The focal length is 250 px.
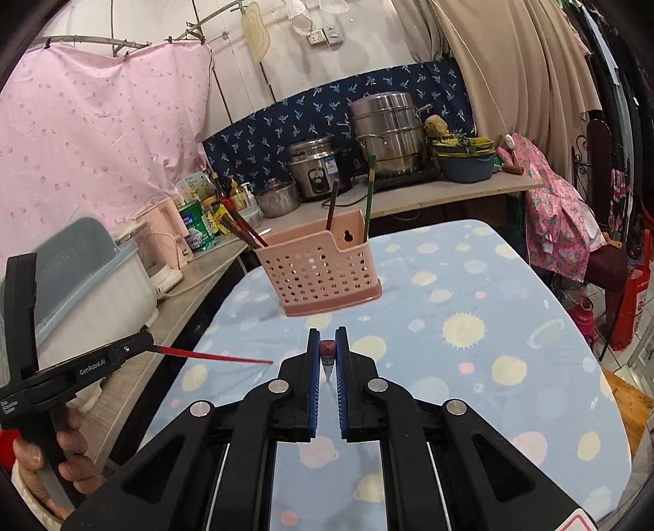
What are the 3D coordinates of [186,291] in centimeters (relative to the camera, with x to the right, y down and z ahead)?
(-36.8, 4.5, 58.1)

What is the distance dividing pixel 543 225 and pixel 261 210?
45.50 inches

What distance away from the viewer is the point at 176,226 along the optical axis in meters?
0.734

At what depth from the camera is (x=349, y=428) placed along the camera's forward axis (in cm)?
6.2

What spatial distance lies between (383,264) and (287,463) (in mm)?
413

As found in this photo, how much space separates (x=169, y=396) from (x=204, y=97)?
4.850ft

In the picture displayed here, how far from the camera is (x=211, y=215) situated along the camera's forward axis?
41.96 inches

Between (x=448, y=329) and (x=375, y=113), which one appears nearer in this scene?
(x=448, y=329)

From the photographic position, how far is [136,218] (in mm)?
675

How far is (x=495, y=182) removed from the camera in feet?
2.293

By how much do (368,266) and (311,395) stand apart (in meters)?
0.348

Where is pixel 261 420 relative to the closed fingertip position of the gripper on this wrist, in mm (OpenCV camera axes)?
(-19, 3, -70)

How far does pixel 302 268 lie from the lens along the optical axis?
41.6 centimetres

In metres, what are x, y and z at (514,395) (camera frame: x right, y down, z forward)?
(0.205, 0.133, 0.199)

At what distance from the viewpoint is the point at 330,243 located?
0.386 m

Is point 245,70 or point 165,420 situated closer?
point 165,420

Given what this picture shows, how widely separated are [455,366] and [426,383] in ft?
0.138

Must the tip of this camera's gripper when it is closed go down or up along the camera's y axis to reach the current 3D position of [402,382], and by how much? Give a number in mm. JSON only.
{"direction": "down", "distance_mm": 95}

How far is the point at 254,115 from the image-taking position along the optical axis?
42.89 inches

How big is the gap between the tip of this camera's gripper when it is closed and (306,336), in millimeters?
289

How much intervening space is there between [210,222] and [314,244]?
0.868 m

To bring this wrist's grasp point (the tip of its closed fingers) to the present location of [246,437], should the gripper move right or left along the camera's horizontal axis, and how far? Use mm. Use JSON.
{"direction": "left", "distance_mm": 22}

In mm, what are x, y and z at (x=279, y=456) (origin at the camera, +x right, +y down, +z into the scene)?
(-57, 212, 236)

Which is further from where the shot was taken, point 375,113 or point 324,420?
point 375,113

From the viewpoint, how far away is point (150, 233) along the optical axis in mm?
649

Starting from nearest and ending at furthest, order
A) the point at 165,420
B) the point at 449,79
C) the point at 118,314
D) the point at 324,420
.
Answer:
the point at 324,420, the point at 165,420, the point at 118,314, the point at 449,79

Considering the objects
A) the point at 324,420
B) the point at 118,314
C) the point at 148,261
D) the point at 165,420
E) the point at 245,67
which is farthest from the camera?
the point at 245,67
